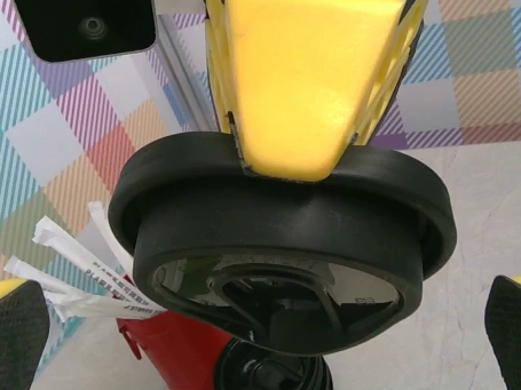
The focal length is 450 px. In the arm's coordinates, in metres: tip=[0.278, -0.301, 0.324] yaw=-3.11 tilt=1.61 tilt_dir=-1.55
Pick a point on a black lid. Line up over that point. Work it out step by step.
Black lid: pixel (254, 376)
Going straight down, the gripper lands at: (266, 302)
Offset right in the picture ≈ -0.101 m
Offset up in the picture ≈ 0.193 m, after correcting for the viewing angle (in raw pixels, the point is below the landing spot)
Picture right, in the arm's axes = (cos(yaw), sin(yaw)) = (cos(-3.11), sin(-3.11)) = (-1.000, -0.032)
Picture up, in the arm's axes = (-sin(yaw), cos(yaw)) = (0.032, -1.000)
Move = offset right × picture right + offset up × picture up = -0.101 × (-1.000, -0.032) + 0.193 × (0.032, -1.000) = (0.107, -0.190) m
Goal = tip + move = (0.278, -0.301) + (0.107, -0.190) = (0.385, -0.491) m
Distance to move = √(0.107² + (-0.190)²) = 0.218 m
Lined up already (within 0.02 m)? 0.218 ≥ 0.02, so no
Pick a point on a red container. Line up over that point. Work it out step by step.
Red container: pixel (183, 348)
Going straight down, the gripper lands at: (266, 302)
Offset right in the picture ≈ -0.161 m
Offset up in the picture ≈ 0.222 m, after correcting for the viewing angle (in raw pixels, the point is below the landing spot)
Picture right, in the arm's axes = (cos(yaw), sin(yaw)) = (cos(-3.11), sin(-3.11)) = (-1.000, -0.032)
Picture up, in the arm's axes = (-sin(yaw), cos(yaw)) = (0.032, -1.000)
Move = offset right × picture right + offset up × picture up = -0.161 × (-1.000, -0.032) + 0.222 × (0.032, -1.000) = (0.168, -0.217) m
Goal = tip + move = (0.278, -0.301) + (0.168, -0.217) = (0.446, -0.518) m
Distance to move = √(0.168² + (-0.217)²) = 0.274 m
Lined up already (within 0.02 m)? 0.274 ≥ 0.02, so no
